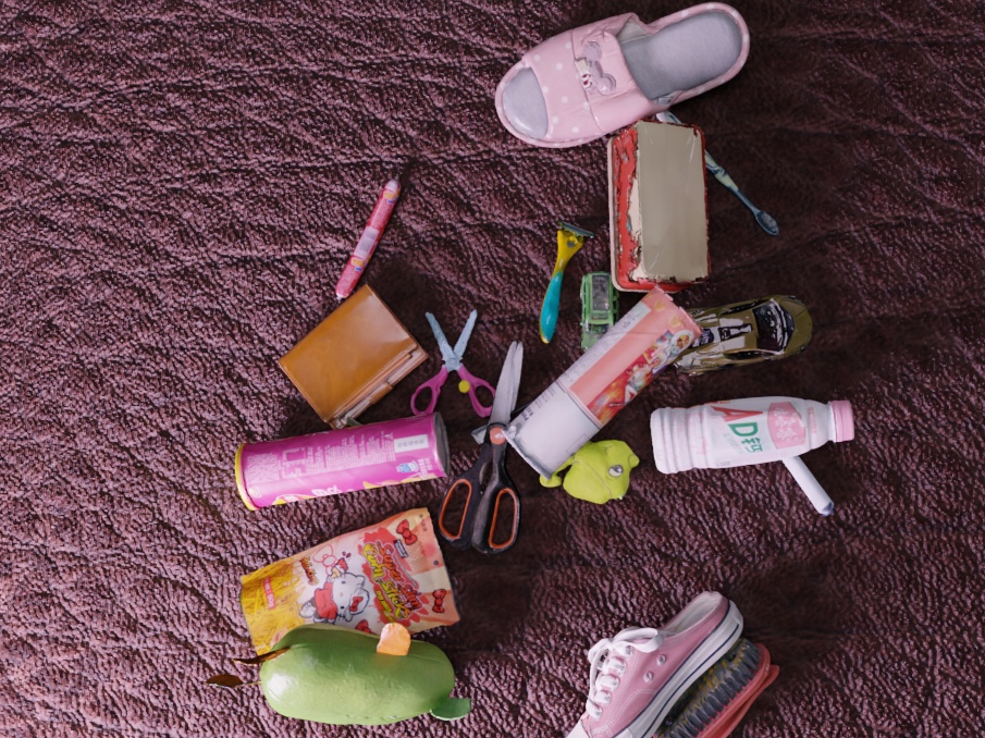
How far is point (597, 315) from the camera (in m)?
1.04
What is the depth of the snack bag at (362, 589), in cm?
104.1
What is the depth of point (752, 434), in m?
0.97
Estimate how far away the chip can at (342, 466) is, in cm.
104.3
